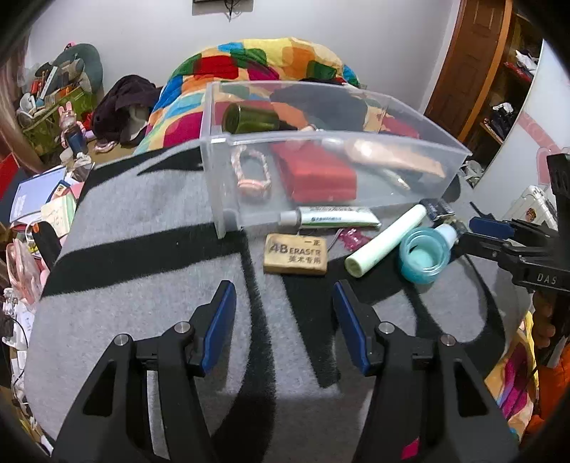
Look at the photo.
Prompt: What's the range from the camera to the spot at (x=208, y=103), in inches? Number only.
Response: 5.4

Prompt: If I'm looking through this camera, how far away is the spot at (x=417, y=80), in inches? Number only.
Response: 61.4

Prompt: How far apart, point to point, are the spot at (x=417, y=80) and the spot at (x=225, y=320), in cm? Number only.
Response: 257.9

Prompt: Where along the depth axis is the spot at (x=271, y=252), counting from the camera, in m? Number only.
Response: 0.134

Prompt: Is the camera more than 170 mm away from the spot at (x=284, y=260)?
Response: No.

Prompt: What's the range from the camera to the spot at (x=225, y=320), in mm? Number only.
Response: 93

